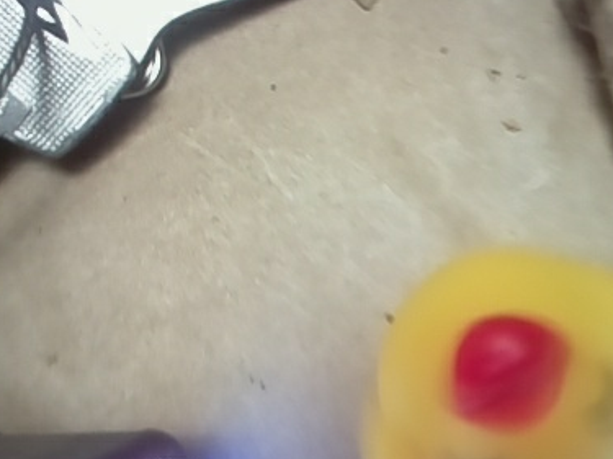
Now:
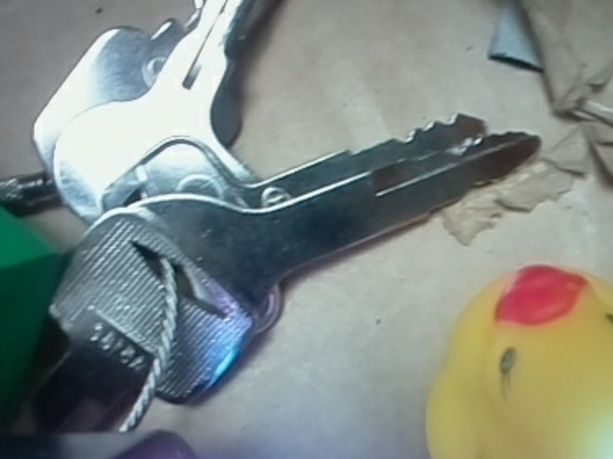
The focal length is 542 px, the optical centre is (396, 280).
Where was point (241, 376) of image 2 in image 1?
[123, 142]
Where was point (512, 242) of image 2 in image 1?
[416, 5]
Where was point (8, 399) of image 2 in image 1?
out of view
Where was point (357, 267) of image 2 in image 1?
[250, 29]
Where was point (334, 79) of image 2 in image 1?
out of view
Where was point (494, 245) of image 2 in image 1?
[397, 8]
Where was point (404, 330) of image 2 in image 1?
[301, 93]
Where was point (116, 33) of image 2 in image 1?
out of view
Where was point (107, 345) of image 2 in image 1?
out of view
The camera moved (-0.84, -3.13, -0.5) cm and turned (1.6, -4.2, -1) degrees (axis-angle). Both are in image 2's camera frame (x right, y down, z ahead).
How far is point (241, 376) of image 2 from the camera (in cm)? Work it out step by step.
In image 1: (123, 142)
Lens distortion: small
With the camera's turn undone = (123, 142) rotated by (-1.6, 4.2, 1) degrees = (175, 158)
Parallax in y = 158 - 376 = -218 px
Pixels from centre = 158 - 280 = -122 px
Depth = (focal length * move down - pixels from centre * move ahead) / parallax = (542 * (-3.13) - (-122) * (-0.5)) / (-218) = (-1696.46 - 61) / (-218) = -1757.46 / (-218) = 8.1 cm
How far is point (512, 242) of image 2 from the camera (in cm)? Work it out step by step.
In image 1: (416, 5)
Lens distortion: too large to triangulate
Estimated depth ≈ 8.2 cm
